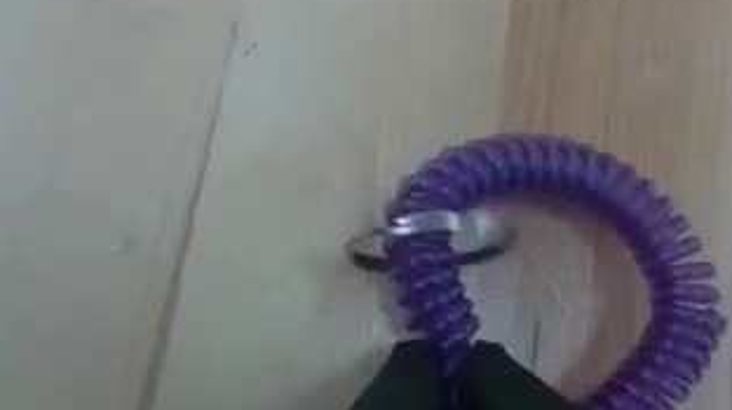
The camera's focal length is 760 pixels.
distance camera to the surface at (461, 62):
10.8 cm
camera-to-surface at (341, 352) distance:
9.6 cm
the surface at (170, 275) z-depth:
9.5 cm
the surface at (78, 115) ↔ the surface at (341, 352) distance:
4.5 cm
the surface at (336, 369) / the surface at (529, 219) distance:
3.4 cm
